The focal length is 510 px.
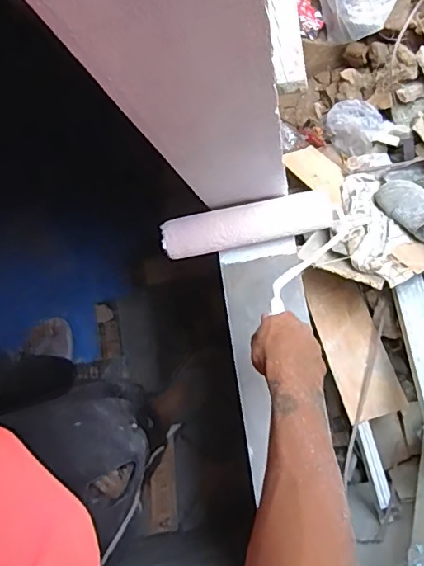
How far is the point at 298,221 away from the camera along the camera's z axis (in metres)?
0.70

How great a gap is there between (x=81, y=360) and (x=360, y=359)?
0.69m

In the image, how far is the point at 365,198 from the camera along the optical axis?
1.26 meters

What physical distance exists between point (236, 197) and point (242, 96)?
0.34 meters

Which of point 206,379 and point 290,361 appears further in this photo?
point 206,379

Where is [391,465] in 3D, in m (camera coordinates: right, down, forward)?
(0.450, 0.438, 1.283)

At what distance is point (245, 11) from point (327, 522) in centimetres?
31.4

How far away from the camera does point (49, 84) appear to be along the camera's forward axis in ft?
6.21

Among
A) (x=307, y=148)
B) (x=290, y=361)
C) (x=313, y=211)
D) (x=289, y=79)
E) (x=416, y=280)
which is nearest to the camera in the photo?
(x=290, y=361)

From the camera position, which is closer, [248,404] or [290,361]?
[290,361]

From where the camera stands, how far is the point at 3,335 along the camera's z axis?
54.90 inches

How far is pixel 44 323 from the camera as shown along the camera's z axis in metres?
1.39

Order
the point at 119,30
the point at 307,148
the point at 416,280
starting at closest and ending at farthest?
the point at 119,30 → the point at 416,280 → the point at 307,148

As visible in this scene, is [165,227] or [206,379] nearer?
[165,227]

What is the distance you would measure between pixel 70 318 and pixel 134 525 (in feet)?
1.64

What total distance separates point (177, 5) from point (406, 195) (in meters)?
1.11

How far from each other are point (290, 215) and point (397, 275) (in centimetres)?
53.9

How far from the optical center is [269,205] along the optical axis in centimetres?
71.5

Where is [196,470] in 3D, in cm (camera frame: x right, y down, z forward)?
(-2.2, 41.8, 127.4)

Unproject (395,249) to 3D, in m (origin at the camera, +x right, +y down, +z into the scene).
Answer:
(0.449, -0.087, 1.187)

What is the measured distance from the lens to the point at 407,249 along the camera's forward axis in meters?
1.21

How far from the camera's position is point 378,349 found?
1273mm

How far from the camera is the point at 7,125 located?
1.97 m
